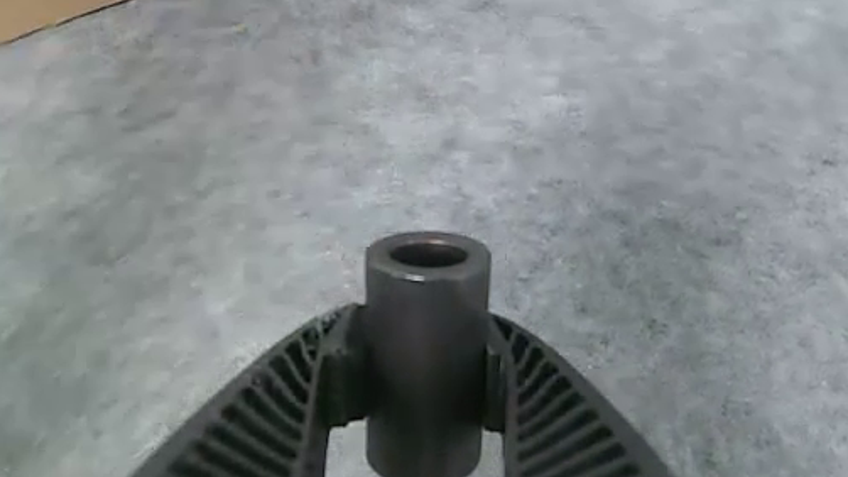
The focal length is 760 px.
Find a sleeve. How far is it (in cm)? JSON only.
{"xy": [426, 310], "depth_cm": 11.6}
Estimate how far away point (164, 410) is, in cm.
26.5
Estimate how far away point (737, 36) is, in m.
0.318
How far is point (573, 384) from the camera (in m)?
0.109
